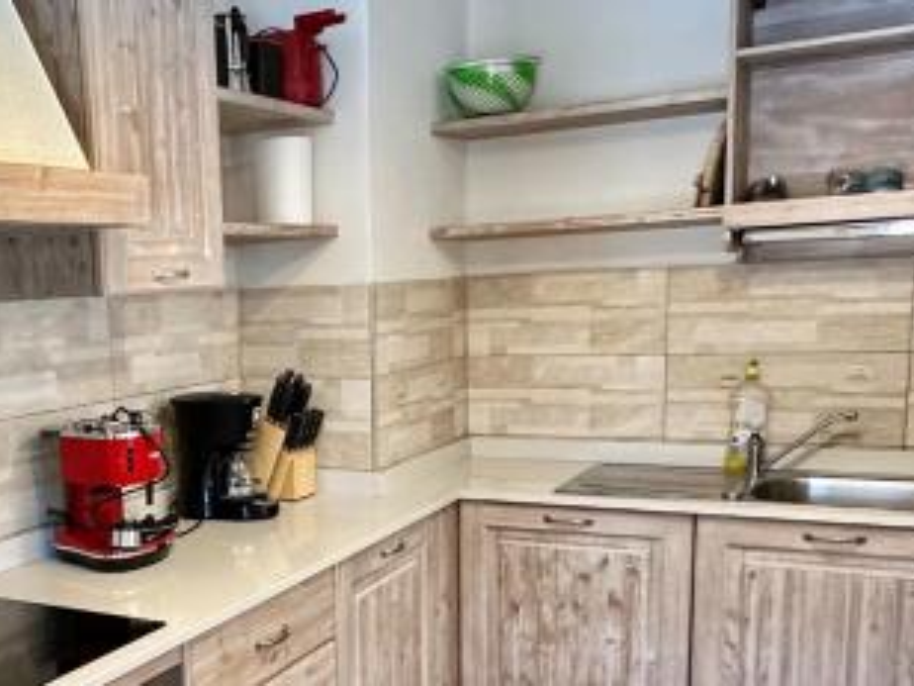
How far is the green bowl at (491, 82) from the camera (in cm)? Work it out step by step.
Opposite edges: (443, 85), (537, 78)
True size: about 26.8 cm
Size in the image = sqrt((537 - 443)^2 + (85 - 78)^2) = 94 px
Focal length: about 890 px
Depth = focal length * true size / size in the image = 890 * 26.8 / 94 = 253.7 cm
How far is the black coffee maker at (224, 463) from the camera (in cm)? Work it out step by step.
Opposite edges: (224, 391), (224, 519)
True size: about 31.4 cm
Size in the image = 519 - 391 = 128 px
Depth = focal length * true size / size in the image = 890 * 31.4 / 128 = 218.3 cm
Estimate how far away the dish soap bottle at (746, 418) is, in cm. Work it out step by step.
Opposite edges: (753, 358), (739, 495)
True size: about 39.3 cm
Size in the image = sqrt((753 - 739)^2 + (495 - 358)^2) = 138 px
Depth = focal length * true size / size in the image = 890 * 39.3 / 138 = 253.5 cm
